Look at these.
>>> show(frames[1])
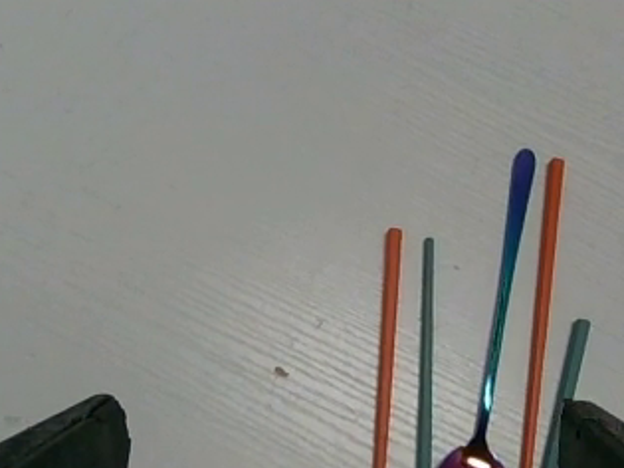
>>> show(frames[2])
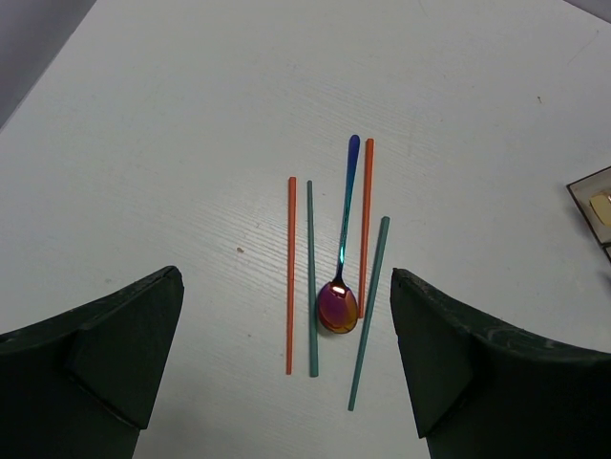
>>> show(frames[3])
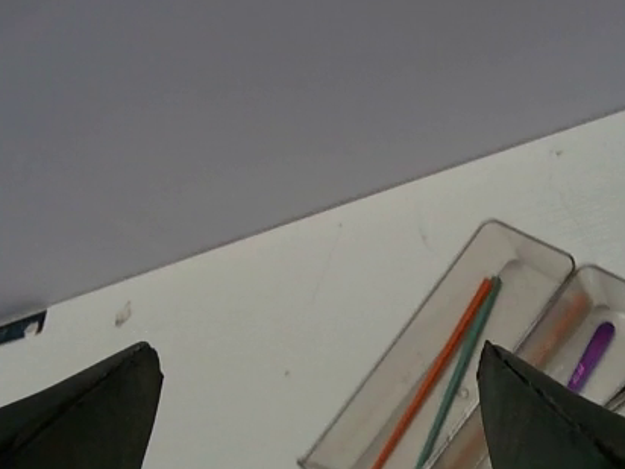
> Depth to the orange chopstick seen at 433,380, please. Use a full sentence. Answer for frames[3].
Measured from the camera, the orange chopstick seen at 433,380 is 0.454 meters away.
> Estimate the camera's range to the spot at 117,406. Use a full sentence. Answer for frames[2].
From where the picture was taken, the spot at 117,406 is about 0.098 meters away.
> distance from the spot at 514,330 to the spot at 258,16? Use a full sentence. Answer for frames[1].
The straight-line distance between the spot at 514,330 and the spot at 258,16 is 0.211 meters.
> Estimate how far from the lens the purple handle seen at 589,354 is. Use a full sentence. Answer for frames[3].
The z-distance from the camera to the purple handle seen at 589,354 is 0.400 meters.
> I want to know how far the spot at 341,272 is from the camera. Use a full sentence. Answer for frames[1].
Measured from the camera, the spot at 341,272 is 0.380 meters away.
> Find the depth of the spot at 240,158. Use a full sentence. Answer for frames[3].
The camera depth at the spot at 240,158 is 0.563 meters.
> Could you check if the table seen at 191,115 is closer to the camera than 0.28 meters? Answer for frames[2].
No.
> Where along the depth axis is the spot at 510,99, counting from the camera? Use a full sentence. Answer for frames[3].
The spot at 510,99 is at a depth of 0.490 meters.
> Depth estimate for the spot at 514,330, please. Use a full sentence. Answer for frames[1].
The z-distance from the camera to the spot at 514,330 is 0.376 meters.
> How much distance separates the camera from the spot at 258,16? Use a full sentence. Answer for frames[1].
The distance from the camera to the spot at 258,16 is 0.428 meters.
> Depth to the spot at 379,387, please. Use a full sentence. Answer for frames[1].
From where the picture was taken, the spot at 379,387 is about 0.360 meters away.
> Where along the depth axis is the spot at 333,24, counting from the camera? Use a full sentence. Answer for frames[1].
From where the picture was taken, the spot at 333,24 is about 0.430 meters away.
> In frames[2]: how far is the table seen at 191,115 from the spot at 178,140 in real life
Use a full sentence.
distance from the spot at 178,140 to the table seen at 191,115 is roughly 0.031 meters
